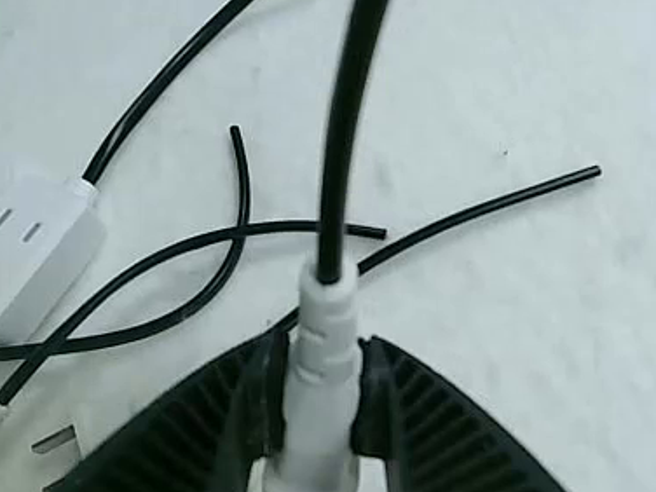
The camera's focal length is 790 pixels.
- From this vantage point, how far off is pixel (625, 358)?
- About 203 millimetres
- Pick the farther one: pixel (295, 225) or pixel (634, 431).
- Pixel (295, 225)
- How far is pixel (7, 388) to the held plug at (311, 447)?
- About 128 millimetres
- How far back from the lens is the held plug at (311, 447)?
- About 126 millimetres
- Please report the distance between the lens and pixel (609, 105).
- About 235 millimetres
